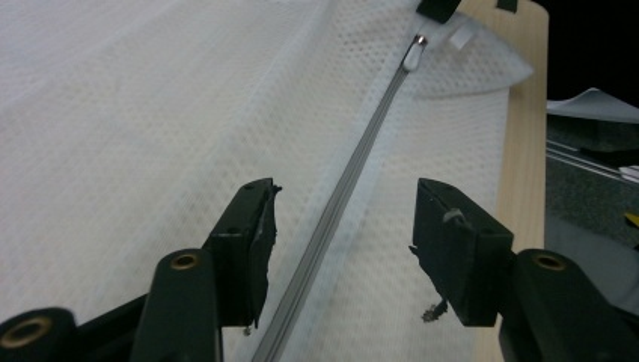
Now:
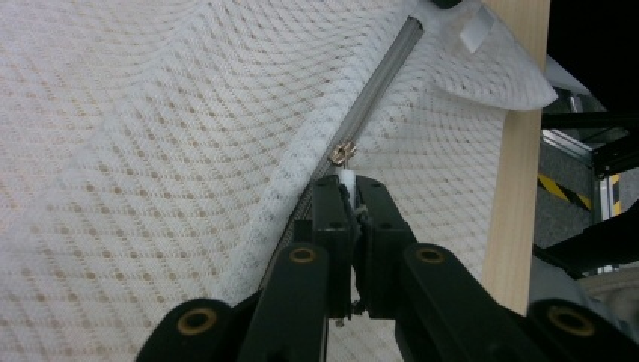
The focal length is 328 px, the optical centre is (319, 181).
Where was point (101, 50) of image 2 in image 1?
[237, 76]
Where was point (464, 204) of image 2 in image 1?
[482, 150]
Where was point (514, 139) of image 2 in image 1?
[523, 111]
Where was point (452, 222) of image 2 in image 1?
[473, 160]
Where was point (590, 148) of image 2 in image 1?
out of view
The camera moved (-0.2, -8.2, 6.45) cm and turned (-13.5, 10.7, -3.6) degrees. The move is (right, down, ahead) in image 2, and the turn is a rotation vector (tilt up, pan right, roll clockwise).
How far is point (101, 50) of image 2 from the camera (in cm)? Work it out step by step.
In image 1: (237, 76)
Lens distortion: small
With the camera's turn undone = (237, 76) rotated by (13.5, -10.7, 3.6) degrees = (164, -38)
Parallax in y = -38 - 50 = -88 px
Pixels from centre = -38 - 181 = -219 px
Depth = (focal length * move down - pixels from centre * move ahead) / parallax = (328 * (-8.2) - (-219) * 6.45) / (-88) = (-2689.6 - (-1412.55)) / (-88) = -1277.05 / (-88) = 14.5 cm
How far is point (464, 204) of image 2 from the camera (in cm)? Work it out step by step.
In image 1: (482, 150)
Lens distortion: small
With the camera's turn undone = (482, 150) rotated by (13.5, -10.7, 3.6) degrees = (421, 82)
Parallax in y = 82 - 204 = -122 px
Pixels from centre = 82 - 181 = -99 px
Depth = (focal length * move down - pixels from centre * move ahead) / parallax = (328 * (-8.2) - (-99) * 6.45) / (-122) = (-2689.6 - (-638.55)) / (-122) = -2051.05 / (-122) = 16.8 cm
